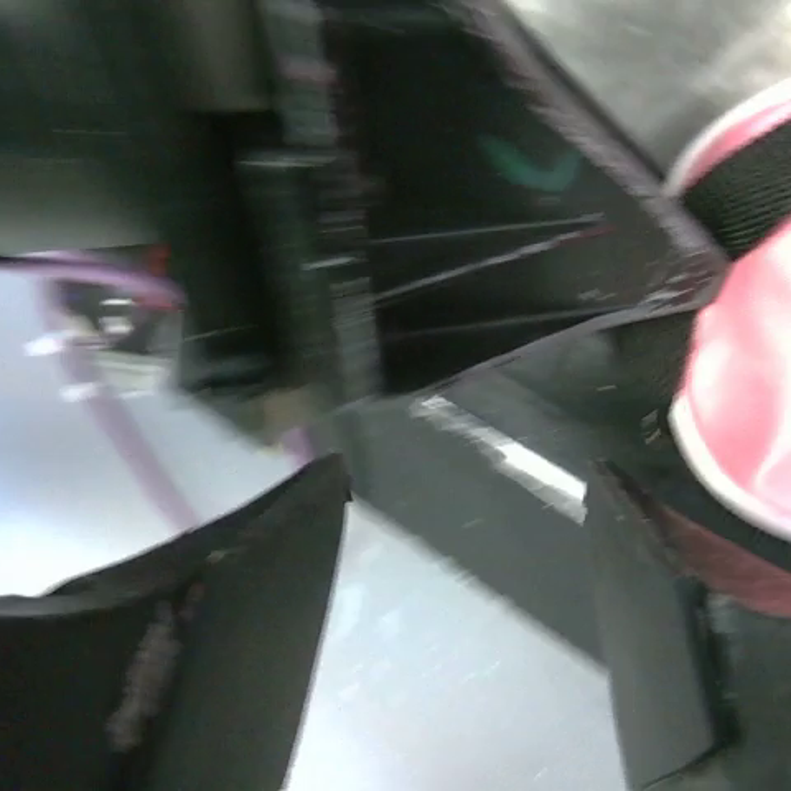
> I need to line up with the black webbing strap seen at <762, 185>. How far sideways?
It comes to 6.1cm right.
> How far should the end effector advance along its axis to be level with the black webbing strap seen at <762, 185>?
3.5cm along the approach axis.
